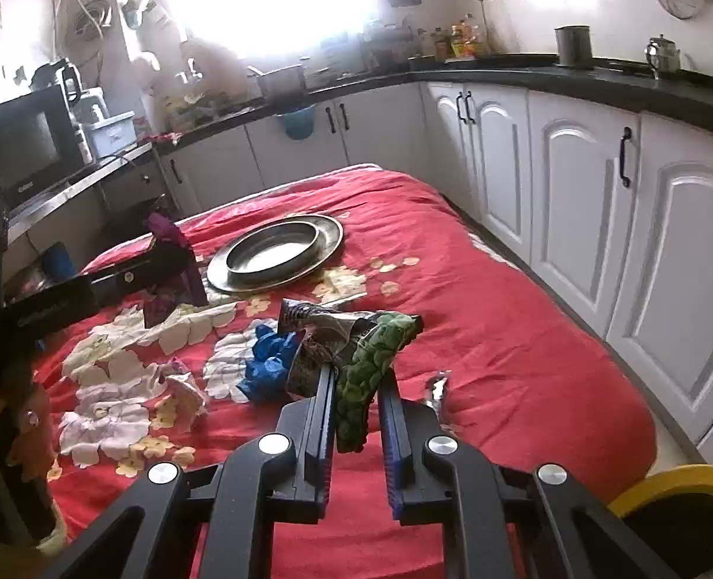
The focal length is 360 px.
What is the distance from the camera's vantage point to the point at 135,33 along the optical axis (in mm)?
1378

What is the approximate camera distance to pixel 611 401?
0.216 metres

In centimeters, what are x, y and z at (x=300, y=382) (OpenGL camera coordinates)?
(-2.3, -3.8, -14.1)

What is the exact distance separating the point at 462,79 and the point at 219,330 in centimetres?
120.1

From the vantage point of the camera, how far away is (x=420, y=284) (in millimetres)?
372

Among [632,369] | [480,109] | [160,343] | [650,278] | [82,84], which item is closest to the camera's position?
[160,343]

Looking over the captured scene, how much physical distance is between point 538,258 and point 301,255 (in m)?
0.913

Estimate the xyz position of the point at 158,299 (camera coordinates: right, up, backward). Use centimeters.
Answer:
(-11.9, -0.6, -19.4)

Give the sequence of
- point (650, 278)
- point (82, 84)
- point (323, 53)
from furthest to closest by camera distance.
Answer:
point (323, 53), point (82, 84), point (650, 278)

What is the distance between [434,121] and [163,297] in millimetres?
1608

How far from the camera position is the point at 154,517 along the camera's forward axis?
0.166 ft

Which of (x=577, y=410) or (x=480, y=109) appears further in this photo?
(x=480, y=109)

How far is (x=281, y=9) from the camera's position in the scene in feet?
5.256

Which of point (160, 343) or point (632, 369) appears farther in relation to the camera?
point (632, 369)

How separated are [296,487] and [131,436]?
0.301m

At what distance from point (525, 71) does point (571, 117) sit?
19.1 centimetres

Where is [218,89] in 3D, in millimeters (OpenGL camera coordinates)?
(-798, 1150, -1735)

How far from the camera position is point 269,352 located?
0.313m

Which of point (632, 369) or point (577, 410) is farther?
point (632, 369)

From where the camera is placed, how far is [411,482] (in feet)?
0.242

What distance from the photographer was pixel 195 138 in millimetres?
1457

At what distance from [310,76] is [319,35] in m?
0.333

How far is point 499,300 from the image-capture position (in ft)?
1.067
